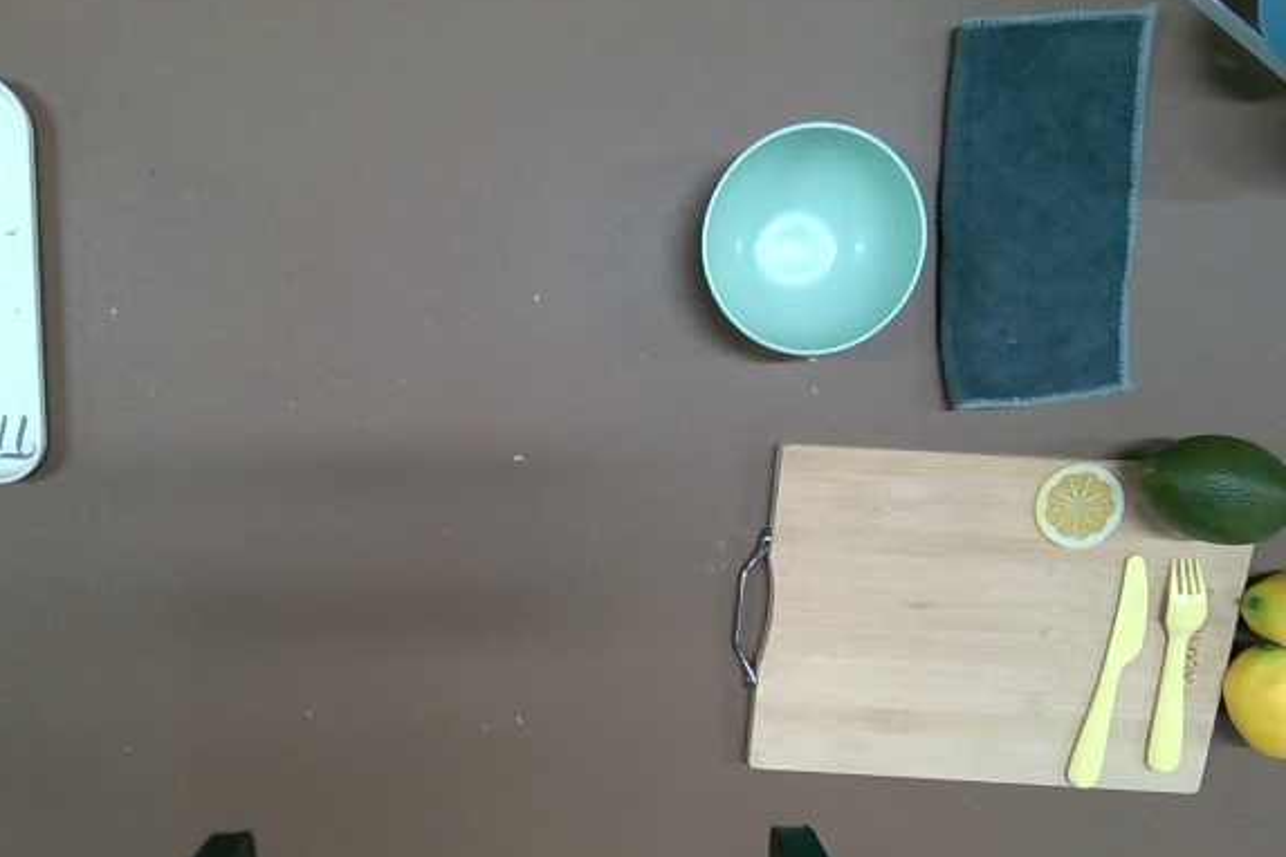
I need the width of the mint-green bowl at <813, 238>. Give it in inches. 5.3 inches
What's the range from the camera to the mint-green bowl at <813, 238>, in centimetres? 55.5 centimetres
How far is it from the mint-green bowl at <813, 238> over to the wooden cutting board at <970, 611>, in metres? 0.278 metres
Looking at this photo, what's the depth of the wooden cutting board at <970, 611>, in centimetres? 60.4 centimetres
